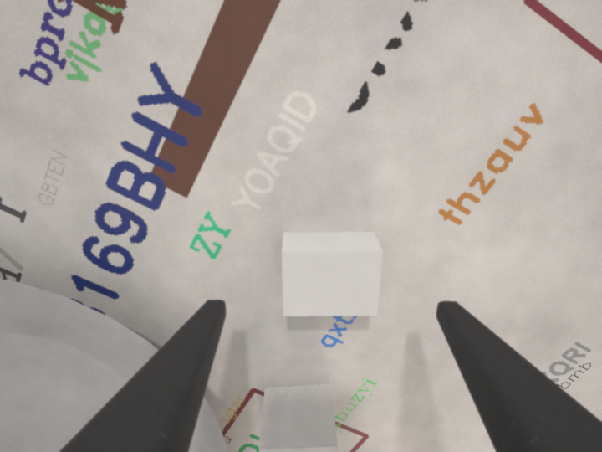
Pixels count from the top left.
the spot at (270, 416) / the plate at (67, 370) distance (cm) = 11.2
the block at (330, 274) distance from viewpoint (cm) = 15.8
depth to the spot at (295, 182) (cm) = 16.3
